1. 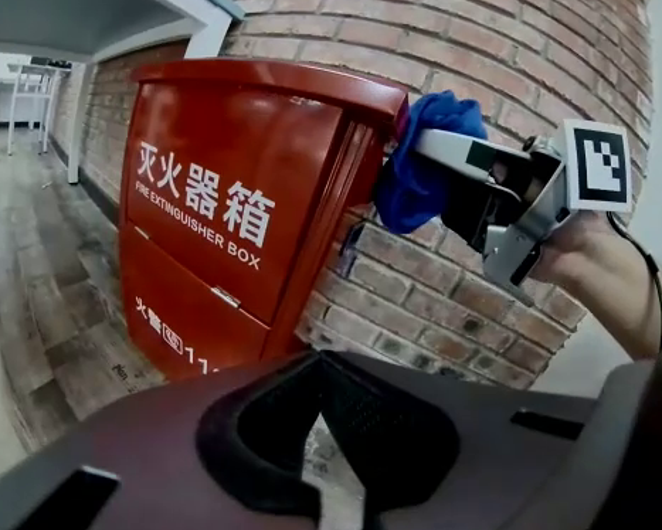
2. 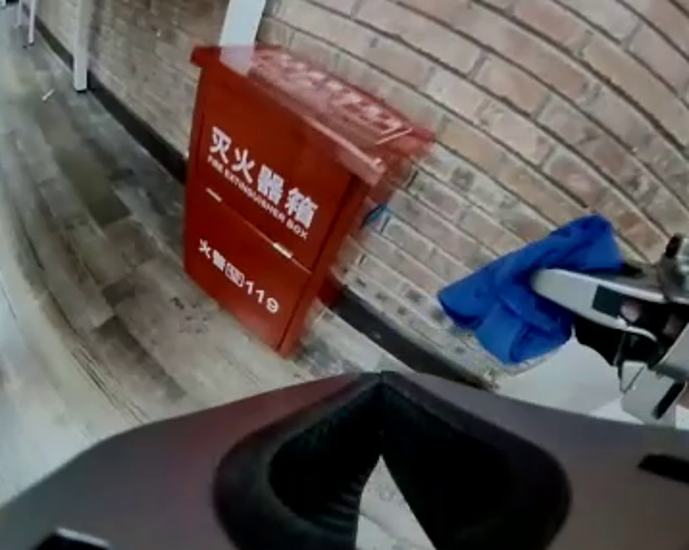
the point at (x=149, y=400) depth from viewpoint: 0.527 m
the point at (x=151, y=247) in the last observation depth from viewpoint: 0.729 m
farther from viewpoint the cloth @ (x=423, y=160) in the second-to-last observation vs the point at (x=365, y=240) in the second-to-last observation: The point at (x=365, y=240) in the second-to-last observation
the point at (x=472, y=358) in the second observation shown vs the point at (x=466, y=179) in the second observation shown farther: The point at (x=472, y=358) in the second observation shown
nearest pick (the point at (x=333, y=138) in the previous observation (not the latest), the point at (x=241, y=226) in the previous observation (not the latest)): The point at (x=333, y=138) in the previous observation (not the latest)
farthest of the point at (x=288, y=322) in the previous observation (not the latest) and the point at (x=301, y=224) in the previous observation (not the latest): The point at (x=288, y=322) in the previous observation (not the latest)
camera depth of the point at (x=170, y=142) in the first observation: 0.170 m
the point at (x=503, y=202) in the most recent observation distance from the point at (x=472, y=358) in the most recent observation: 0.417 m
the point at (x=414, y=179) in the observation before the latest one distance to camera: 0.174 m
